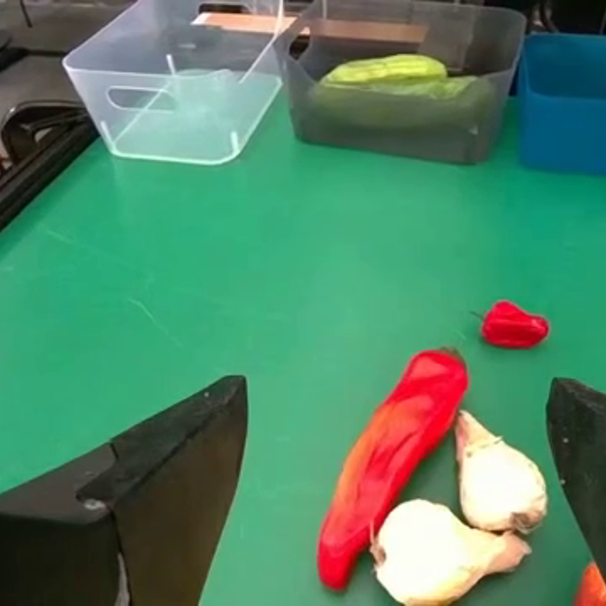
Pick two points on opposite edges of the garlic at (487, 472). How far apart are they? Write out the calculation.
Real size: about 3.4 cm
Edge pixels: (460, 475), (537, 468)
Size in the image = sqrt((537 - 460)^2 + (475 - 468)^2) = 77 px
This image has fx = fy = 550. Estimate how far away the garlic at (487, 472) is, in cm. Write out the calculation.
Distance from the camera = focal length * real size / size in the image = 550 * 3.4 / 77 = 24.3 cm
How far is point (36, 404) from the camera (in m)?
0.307
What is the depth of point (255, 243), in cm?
39.9
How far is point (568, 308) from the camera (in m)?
0.348
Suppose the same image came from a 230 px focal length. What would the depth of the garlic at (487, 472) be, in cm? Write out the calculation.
Distance from the camera = focal length * real size / size in the image = 230 * 3.4 / 77 = 10.2 cm
